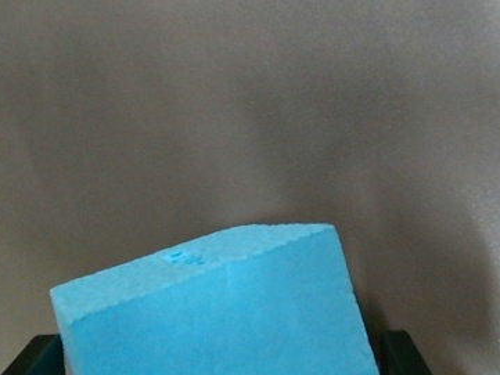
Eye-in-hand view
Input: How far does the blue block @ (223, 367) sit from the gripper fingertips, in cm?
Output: 5.2
